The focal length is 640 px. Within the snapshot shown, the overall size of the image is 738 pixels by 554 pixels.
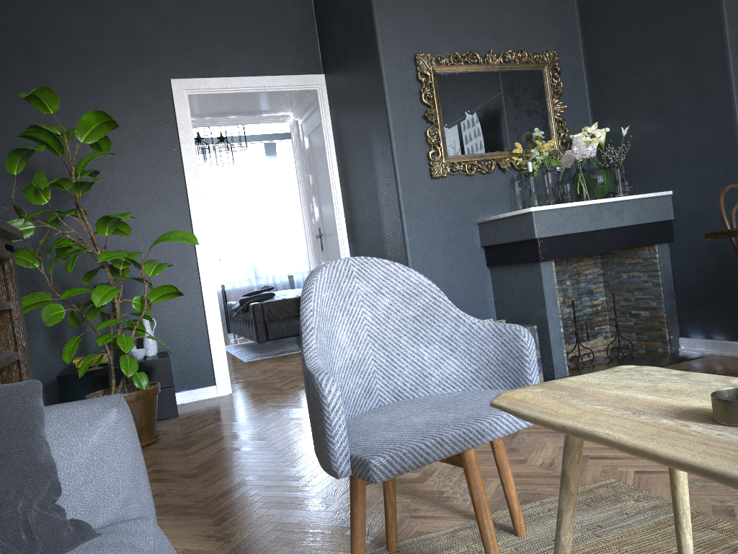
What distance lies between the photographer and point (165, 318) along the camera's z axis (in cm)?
451

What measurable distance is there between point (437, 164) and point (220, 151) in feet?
15.0

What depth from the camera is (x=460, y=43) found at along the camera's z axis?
13.3 feet

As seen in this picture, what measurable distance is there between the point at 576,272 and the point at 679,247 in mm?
664

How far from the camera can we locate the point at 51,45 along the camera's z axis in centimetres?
429

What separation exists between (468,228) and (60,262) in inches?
107

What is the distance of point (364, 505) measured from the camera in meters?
1.43

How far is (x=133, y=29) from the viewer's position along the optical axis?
14.7ft

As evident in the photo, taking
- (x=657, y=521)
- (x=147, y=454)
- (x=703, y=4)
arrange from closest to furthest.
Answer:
(x=657, y=521), (x=147, y=454), (x=703, y=4)

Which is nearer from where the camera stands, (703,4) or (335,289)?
(335,289)

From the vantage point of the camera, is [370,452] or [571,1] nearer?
[370,452]

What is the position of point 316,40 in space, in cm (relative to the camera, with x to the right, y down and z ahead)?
(-41, -189, 491)

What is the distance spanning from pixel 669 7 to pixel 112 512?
3879 millimetres

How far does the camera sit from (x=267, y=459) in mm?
2800

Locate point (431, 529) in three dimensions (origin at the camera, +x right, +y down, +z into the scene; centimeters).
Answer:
(18, 70, 185)

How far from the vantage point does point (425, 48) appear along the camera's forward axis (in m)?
3.97

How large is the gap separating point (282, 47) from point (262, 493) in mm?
3570

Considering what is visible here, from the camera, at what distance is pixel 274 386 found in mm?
4687

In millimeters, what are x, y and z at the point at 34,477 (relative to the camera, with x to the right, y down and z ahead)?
(-511, 290, 976)

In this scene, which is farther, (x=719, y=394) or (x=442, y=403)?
(x=442, y=403)

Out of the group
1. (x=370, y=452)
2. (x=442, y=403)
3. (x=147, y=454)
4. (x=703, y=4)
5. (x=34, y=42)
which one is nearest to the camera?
(x=370, y=452)

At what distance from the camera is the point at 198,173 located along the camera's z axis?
181 inches

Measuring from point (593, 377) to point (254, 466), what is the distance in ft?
6.51
